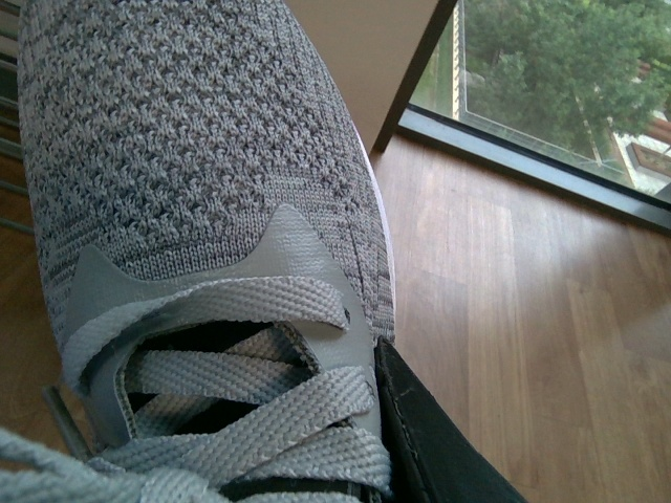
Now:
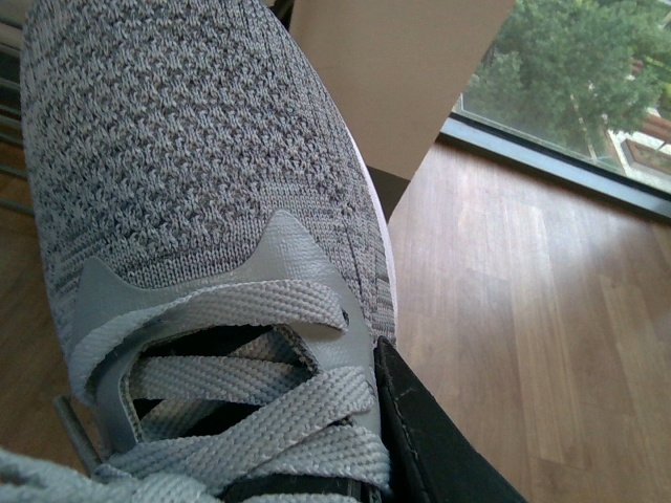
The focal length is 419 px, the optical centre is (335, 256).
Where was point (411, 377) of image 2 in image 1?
on the gripper
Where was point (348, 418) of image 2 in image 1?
on the gripper
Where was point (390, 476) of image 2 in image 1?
on the gripper
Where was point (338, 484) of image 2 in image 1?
on the gripper
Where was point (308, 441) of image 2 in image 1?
on the gripper
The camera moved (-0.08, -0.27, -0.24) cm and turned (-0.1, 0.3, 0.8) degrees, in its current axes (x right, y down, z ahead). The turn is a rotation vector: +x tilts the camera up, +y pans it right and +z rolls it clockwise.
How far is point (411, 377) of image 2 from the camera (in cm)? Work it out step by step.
Same point in image 1: it moves with the camera, so can't triangulate
Depth ≈ 7.8 cm
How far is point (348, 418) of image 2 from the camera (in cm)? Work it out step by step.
Same point in image 1: it moves with the camera, so can't triangulate
Depth ≈ 6.7 cm
